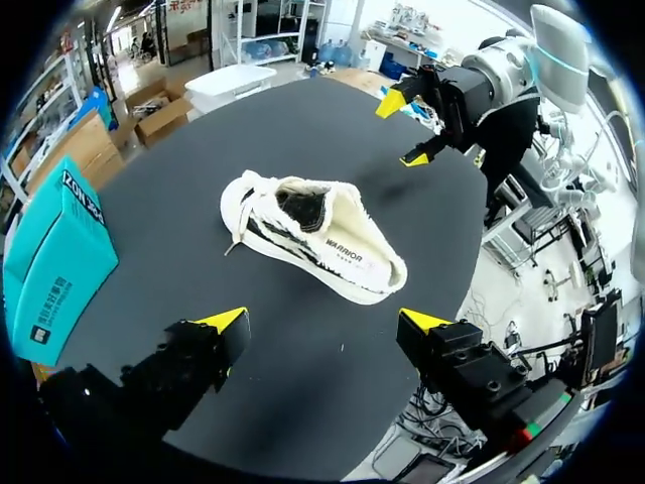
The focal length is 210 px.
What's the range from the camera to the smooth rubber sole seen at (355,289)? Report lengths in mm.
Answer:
around 249 millimeters
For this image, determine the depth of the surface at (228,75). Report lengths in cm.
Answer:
around 75.3 centimeters
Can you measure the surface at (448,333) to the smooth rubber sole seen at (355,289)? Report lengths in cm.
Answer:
around 18.1 centimeters
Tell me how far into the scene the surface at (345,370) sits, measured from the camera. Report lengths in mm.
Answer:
around 221 millimeters
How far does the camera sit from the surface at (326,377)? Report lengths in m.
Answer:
around 0.214 meters
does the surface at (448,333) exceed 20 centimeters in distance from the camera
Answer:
no
